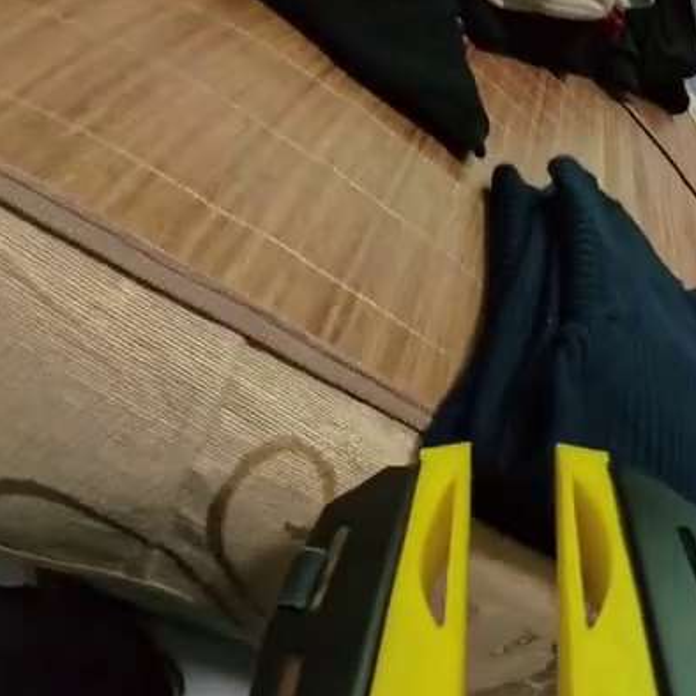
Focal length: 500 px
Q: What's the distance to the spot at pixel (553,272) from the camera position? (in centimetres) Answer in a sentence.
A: The distance between the lens and the spot at pixel (553,272) is 31.8 cm.
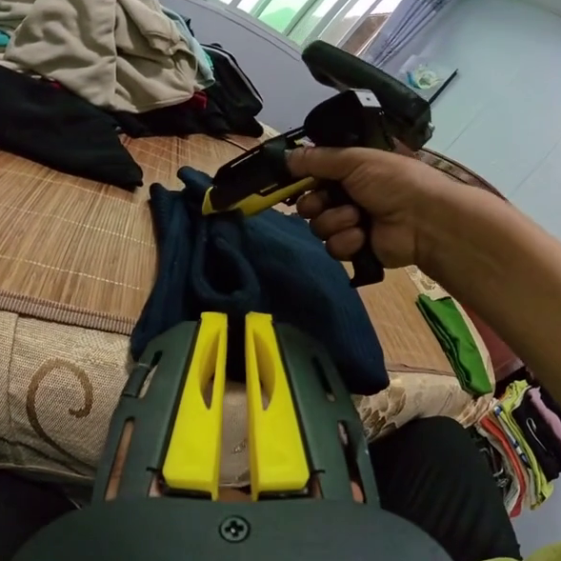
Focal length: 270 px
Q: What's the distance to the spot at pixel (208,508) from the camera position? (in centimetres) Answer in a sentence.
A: The distance between the lens and the spot at pixel (208,508) is 4.2 cm.
